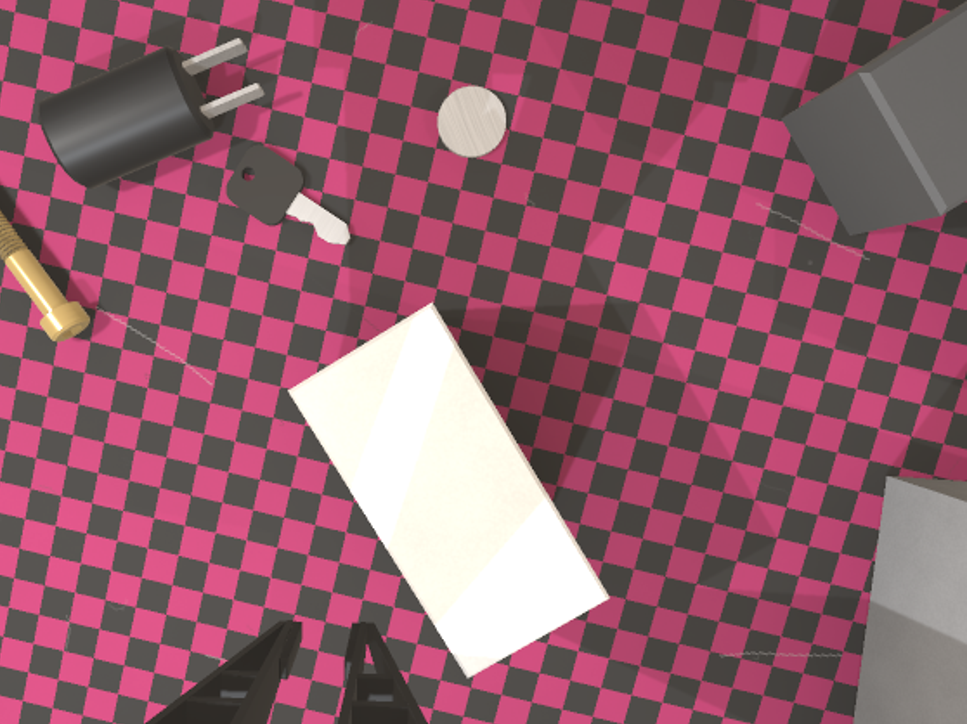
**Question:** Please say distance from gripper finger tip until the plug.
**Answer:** Approximately 14.2 centimeters

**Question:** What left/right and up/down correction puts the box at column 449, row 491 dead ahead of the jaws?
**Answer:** 2.8 centimeters to the right; 3.7 centimeters up

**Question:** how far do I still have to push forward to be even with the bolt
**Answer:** Approximately 4.9 centimeters

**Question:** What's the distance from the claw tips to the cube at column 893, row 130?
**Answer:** Approximately 17.9 centimeters

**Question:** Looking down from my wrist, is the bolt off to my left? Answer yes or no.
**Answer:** Yes

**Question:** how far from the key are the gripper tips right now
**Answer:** Approximately 12.3 centimeters

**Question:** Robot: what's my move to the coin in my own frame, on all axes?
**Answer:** 3.7 centimeters to the right; 13.0 centimeters up; 5.3 centimeters forward

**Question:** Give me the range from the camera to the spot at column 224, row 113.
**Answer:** Approximately 20.8 centimeters

